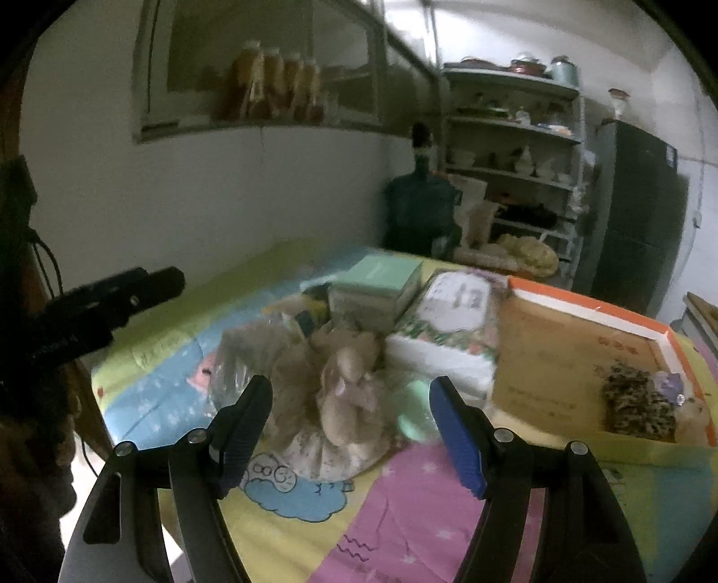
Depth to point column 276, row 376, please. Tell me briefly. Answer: Maybe 17.9 centimetres.
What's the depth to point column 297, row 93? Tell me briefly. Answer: Point column 297, row 93 sits about 46.8 centimetres away.
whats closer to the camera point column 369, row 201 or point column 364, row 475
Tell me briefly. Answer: Going with point column 364, row 475.
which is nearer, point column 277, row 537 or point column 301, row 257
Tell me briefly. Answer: Point column 277, row 537.
